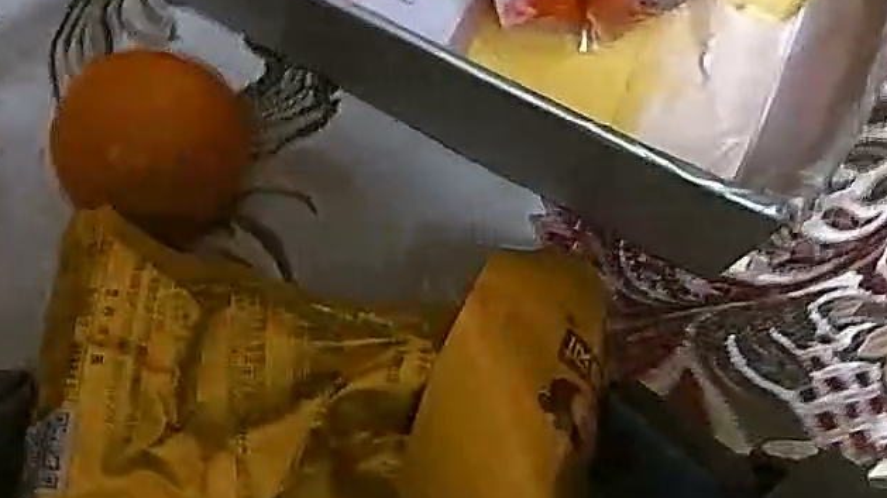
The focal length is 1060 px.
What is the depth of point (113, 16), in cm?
21.1
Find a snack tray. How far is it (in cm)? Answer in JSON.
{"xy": [702, 219], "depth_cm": 17.4}
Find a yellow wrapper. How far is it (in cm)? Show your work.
Position in the image: (217, 404)
Endpoints: (42, 376), (593, 437)
Span in pixels = √((593 − 42)² + (437 − 376)²) = 554 px
Real span ≈ 6.8 cm
Distance from the camera = focal length × real span / span in pixels = 1060 × 6.8 / 554 = 13.0 cm
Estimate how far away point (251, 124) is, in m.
0.202
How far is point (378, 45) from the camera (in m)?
0.180
